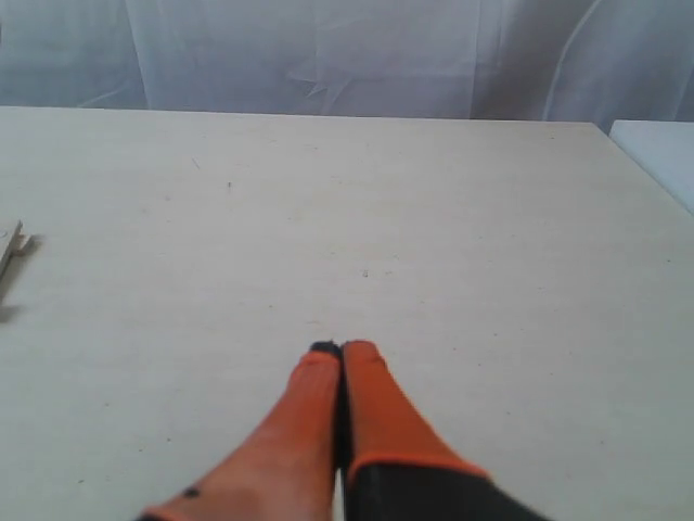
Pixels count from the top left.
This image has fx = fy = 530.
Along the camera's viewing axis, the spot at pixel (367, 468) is 7.1cm out.
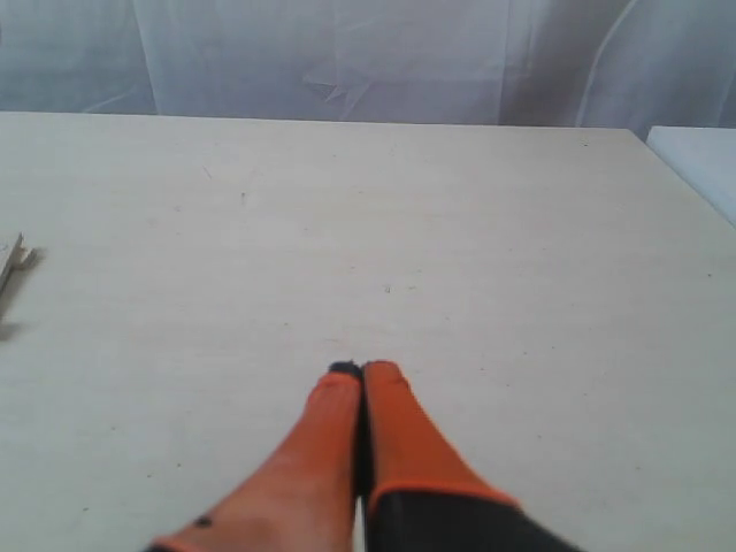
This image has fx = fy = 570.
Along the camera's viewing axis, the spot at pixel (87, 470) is 29.1cm out.
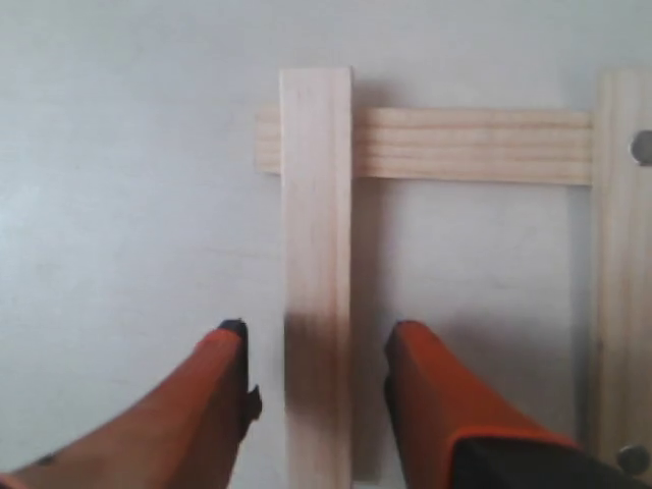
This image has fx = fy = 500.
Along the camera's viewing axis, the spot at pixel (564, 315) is 12.5cm out.
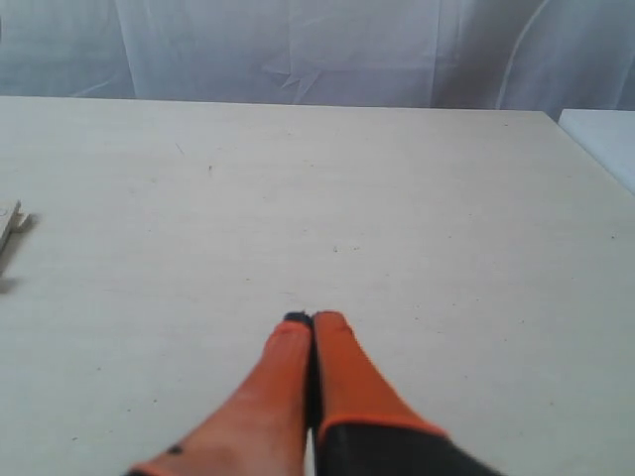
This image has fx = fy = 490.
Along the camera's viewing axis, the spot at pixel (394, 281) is 38.9cm out.
